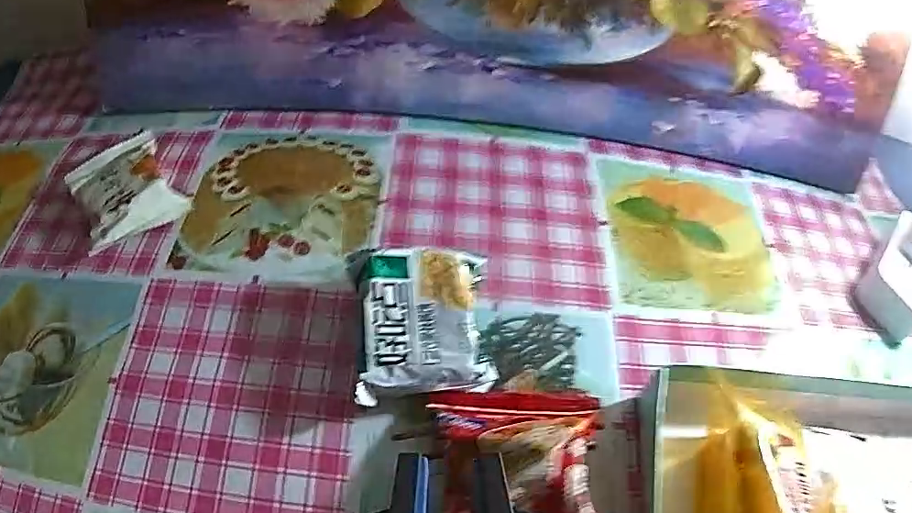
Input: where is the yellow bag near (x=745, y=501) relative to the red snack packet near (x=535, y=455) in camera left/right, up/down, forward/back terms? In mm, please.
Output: right by 86; down by 23; back by 6
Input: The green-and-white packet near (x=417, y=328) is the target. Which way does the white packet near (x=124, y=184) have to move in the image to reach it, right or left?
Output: right
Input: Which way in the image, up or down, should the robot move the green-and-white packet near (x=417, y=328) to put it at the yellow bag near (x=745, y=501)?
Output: down
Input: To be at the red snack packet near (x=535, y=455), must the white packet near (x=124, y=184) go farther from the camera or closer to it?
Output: closer
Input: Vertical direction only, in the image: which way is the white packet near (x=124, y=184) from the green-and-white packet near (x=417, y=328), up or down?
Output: up
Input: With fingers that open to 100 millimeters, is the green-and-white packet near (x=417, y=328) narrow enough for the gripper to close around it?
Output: yes
